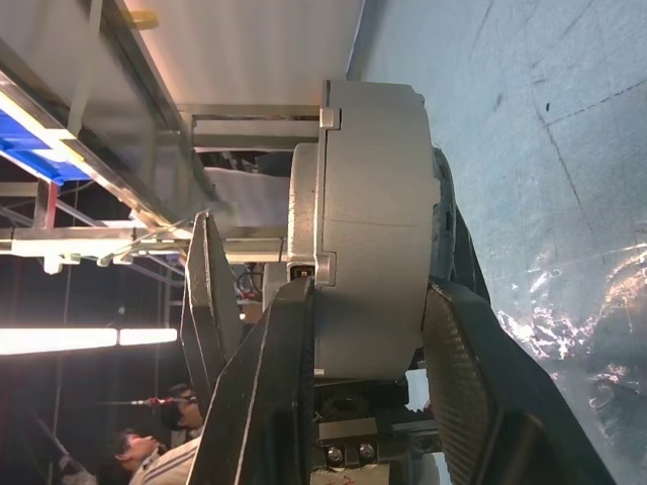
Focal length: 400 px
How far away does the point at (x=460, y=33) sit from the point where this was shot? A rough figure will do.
0.30 metres.
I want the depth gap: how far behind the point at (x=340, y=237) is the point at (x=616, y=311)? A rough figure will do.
0.07 metres.
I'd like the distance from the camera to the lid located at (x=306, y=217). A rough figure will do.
0.10 metres.
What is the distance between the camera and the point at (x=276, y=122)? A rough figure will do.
1.01 metres.
